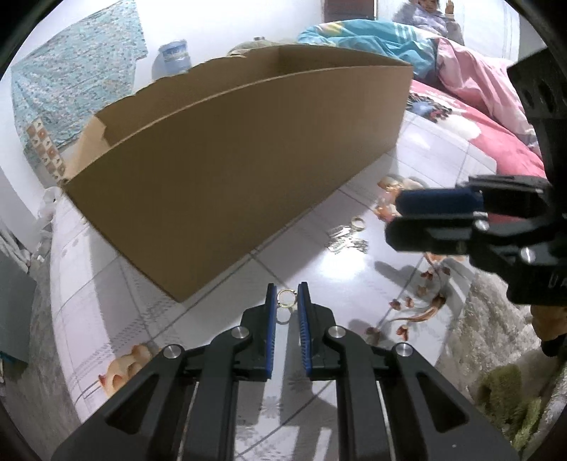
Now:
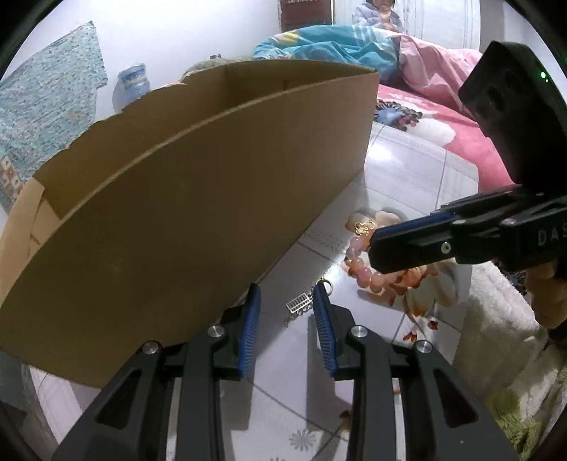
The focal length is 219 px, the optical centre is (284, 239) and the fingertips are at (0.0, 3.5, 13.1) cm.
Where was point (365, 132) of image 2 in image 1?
[397, 115]
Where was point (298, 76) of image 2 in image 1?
[341, 61]
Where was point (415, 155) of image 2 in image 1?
[442, 142]
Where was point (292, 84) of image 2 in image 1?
[337, 68]
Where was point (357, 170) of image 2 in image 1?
[390, 145]
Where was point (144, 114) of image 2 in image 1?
[200, 76]
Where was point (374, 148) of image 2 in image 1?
[406, 132]
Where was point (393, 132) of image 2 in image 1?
[424, 122]
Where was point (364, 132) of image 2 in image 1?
[397, 115]
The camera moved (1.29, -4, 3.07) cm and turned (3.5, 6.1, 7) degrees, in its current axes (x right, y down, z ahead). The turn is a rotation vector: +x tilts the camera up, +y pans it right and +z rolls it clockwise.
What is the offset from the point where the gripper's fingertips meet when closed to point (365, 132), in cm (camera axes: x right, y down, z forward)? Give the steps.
Same point in image 1: (397, 115)
Lens distortion: too large to triangulate
Depth ≈ 17.7 cm
Right of the camera ≈ 7.5 cm
Down from the camera ≈ -9.9 cm
Offset = (right, down, depth) - fingertips = (7.5, -9.9, 17.7) - (0.0, 3.5, 13.1) = (7.5, -13.4, 4.6) cm
If I closed now, would that point be between the fingertips? no
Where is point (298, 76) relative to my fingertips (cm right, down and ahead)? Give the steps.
Same point in image 1: (341, 61)
Lens distortion: too large to triangulate
Depth ≈ 19.2 cm
Right of the camera ≈ 1.6 cm
Down from the camera ≈ -18.0 cm
Offset = (right, down, depth) - fingertips = (1.6, -18.0, 19.2) - (0.0, 3.5, 13.1) = (1.6, -21.5, 6.1) cm
If I closed now, would that point be between the fingertips? no
